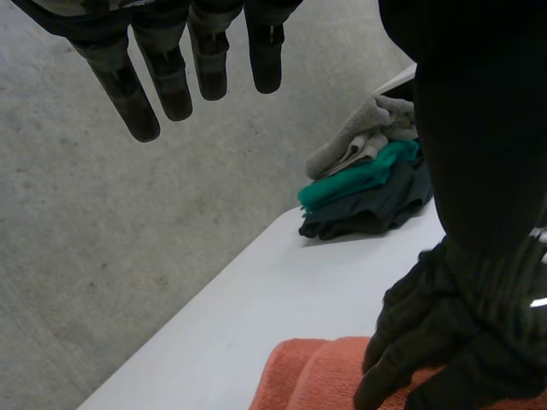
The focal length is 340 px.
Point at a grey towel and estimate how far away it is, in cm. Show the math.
Location: (385, 119)
Edges: (349, 118), (369, 159)
Apparent span = sqrt((369 - 349)^2 + (159 - 118)^2) = 46 px
True span: about 8.4 cm
Depth = focal length * true span / apparent span = 340 * 8.4 / 46 = 62.1 cm
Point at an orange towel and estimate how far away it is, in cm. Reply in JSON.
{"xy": [310, 373], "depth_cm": 25.3}
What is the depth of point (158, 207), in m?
0.73
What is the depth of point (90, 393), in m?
0.56
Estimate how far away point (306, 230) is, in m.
0.64
